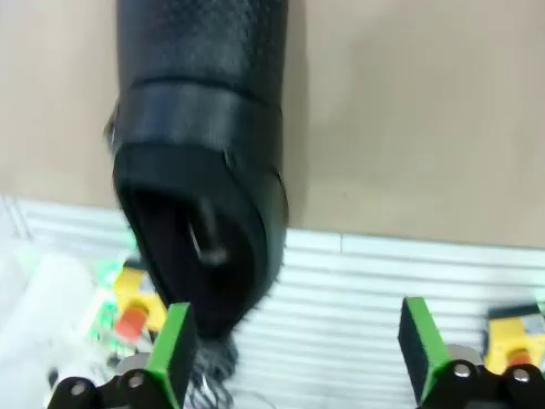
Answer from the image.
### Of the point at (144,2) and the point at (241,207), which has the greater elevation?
The point at (241,207) is higher.

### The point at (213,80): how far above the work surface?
It's 2.8 inches up.

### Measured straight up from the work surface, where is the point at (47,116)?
It's 0.0 inches up.

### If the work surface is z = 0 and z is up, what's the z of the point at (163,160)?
It's 3.7 inches up.

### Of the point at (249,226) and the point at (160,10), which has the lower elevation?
The point at (160,10) is lower.

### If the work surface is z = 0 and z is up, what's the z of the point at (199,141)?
It's 3.4 inches up.

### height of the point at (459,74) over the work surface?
Its height is 0.0 inches.

